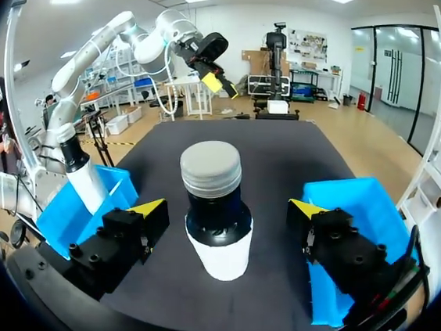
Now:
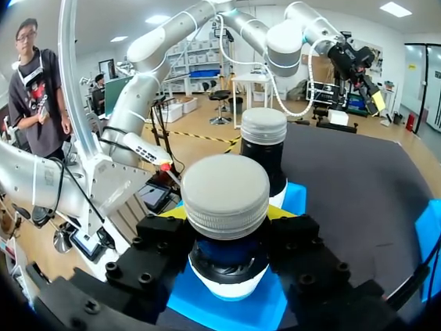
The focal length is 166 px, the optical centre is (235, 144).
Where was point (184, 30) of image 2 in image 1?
[88, 57]
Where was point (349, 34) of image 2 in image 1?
[283, 26]
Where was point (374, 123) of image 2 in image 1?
[322, 107]
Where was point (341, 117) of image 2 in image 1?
[280, 106]
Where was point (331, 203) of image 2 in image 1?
[179, 187]
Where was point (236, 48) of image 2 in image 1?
hidden
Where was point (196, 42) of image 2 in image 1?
hidden
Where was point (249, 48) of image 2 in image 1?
hidden
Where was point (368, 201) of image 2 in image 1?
hidden
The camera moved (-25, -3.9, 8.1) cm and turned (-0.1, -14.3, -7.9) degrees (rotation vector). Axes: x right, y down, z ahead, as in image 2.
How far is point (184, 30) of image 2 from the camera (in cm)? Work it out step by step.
In image 1: (88, 57)
Lens distortion: too large to triangulate
Depth by eye ≈ 44.7 cm
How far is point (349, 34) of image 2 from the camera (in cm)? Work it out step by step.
In image 1: (283, 26)
Lens distortion: too large to triangulate
Depth by eye ≈ 154.9 cm
